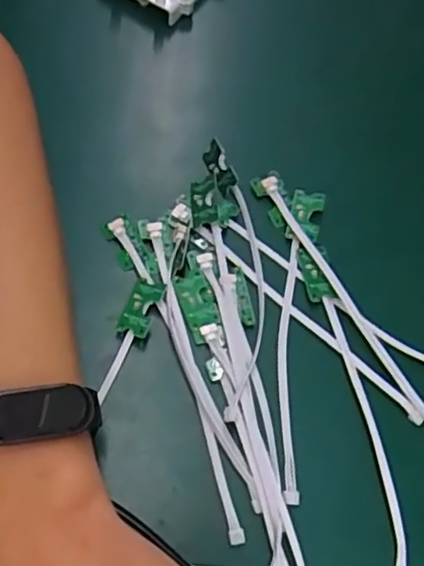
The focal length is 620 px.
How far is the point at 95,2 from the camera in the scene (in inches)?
16.25

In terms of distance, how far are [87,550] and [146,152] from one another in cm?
22.4

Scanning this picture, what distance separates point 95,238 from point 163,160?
0.066 meters

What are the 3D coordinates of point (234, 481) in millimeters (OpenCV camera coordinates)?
(9, 90, 284)

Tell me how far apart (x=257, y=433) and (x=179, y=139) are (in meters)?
0.177

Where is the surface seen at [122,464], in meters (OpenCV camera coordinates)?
(-0.043, 0.085, 0.287)

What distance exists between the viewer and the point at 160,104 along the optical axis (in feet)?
1.250

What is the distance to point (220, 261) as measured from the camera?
327 mm

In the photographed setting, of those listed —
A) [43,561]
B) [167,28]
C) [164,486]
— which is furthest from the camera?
[167,28]

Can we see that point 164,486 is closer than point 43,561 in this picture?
No

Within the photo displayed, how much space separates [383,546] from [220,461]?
0.259ft

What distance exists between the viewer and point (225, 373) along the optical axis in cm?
30.4

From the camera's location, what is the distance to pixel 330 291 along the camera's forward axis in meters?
0.329

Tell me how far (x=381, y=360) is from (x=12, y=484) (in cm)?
18.3

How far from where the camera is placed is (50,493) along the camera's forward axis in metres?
0.238

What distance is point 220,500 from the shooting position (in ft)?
0.924

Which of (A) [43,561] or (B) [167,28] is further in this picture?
(B) [167,28]

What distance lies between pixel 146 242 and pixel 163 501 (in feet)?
0.431

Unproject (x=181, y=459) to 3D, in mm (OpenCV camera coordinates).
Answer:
(-15, 83, 290)

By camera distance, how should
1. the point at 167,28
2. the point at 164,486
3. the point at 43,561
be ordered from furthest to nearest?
the point at 167,28
the point at 164,486
the point at 43,561

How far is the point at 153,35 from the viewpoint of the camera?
1.336ft

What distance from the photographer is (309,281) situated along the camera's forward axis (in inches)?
13.01
